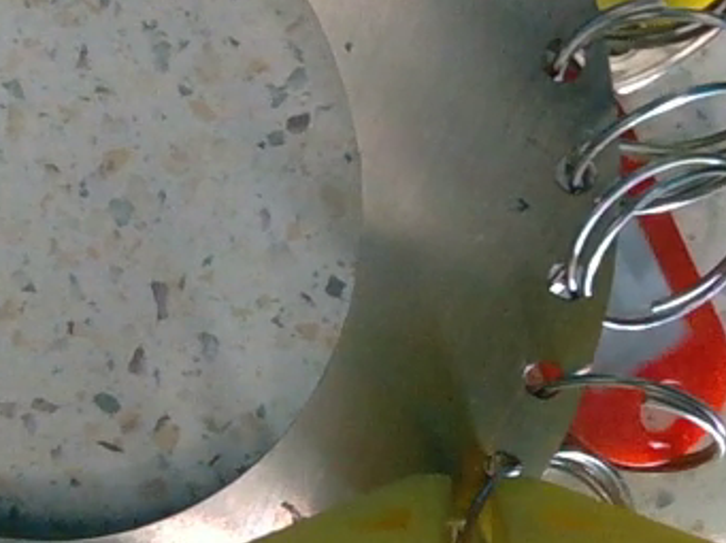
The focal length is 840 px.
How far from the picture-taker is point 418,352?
0.098 metres

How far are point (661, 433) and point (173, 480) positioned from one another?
61 mm

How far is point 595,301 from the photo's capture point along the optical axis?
0.093 m

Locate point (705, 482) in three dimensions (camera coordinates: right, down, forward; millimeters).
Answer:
(43, 26, 102)

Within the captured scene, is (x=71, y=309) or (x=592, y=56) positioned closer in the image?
(x=592, y=56)

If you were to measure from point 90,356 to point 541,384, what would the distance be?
0.185 feet

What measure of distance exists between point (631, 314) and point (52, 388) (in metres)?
0.073

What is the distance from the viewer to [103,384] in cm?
11.0

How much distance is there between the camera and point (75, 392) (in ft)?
0.365

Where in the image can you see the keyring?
(578, 54)

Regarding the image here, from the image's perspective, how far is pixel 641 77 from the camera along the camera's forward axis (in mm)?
90

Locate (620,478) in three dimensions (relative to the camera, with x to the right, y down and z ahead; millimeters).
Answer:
(32, 25, 101)

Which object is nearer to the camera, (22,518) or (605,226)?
(605,226)

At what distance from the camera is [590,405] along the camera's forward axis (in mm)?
98

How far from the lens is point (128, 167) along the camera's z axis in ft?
0.341

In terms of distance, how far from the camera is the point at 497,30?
3.42 inches

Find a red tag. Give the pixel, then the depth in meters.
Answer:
[652,407], 0.098 meters

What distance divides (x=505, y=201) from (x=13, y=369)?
2.60 inches
